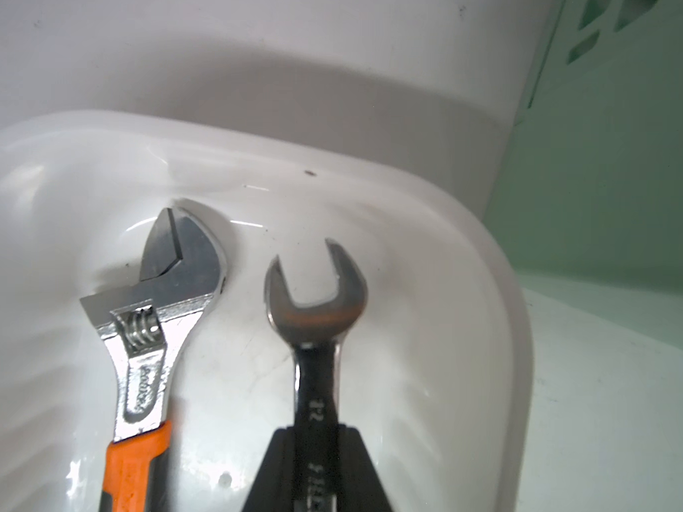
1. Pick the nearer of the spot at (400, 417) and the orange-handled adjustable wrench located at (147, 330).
the orange-handled adjustable wrench located at (147, 330)
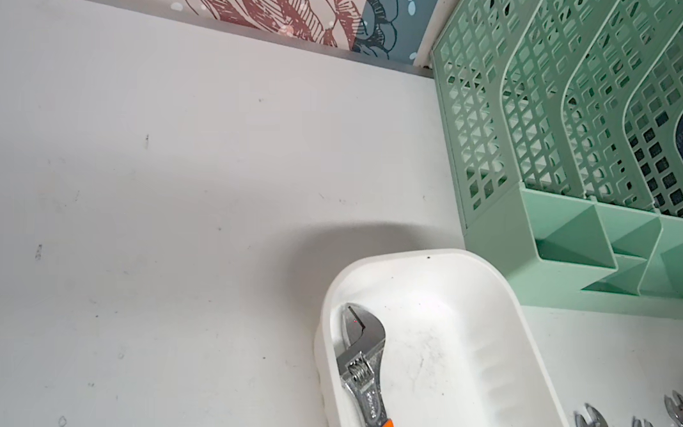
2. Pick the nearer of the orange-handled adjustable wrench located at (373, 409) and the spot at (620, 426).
the orange-handled adjustable wrench located at (373, 409)
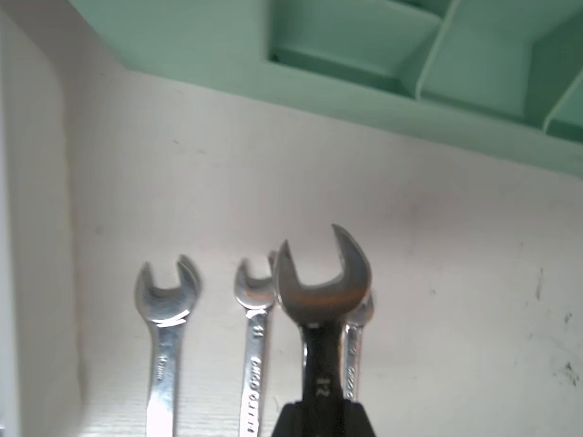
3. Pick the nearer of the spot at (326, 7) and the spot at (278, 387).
the spot at (326, 7)
